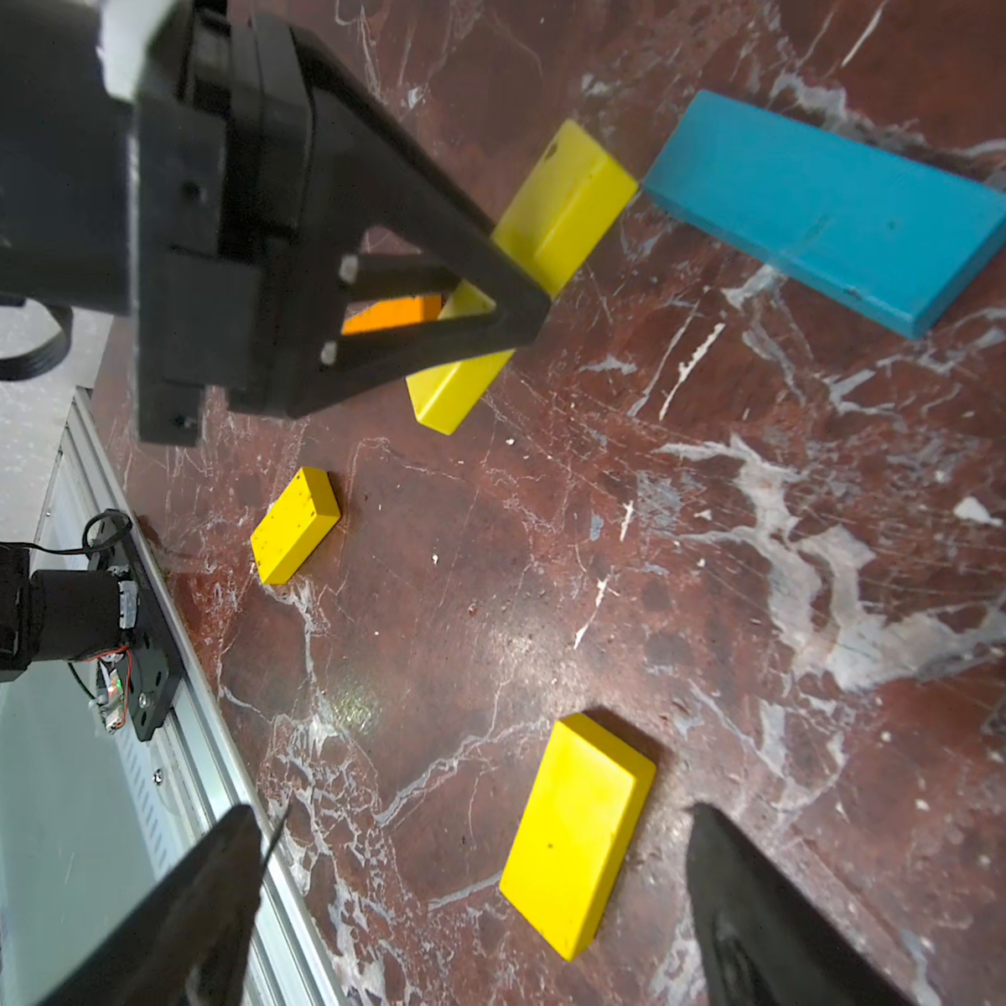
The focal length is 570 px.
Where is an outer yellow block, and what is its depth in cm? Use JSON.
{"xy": [299, 518], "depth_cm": 29.1}
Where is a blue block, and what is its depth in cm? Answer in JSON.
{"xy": [886, 232], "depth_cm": 13.7}
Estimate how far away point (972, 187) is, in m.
0.127
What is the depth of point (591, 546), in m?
0.197
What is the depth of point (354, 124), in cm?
11.1
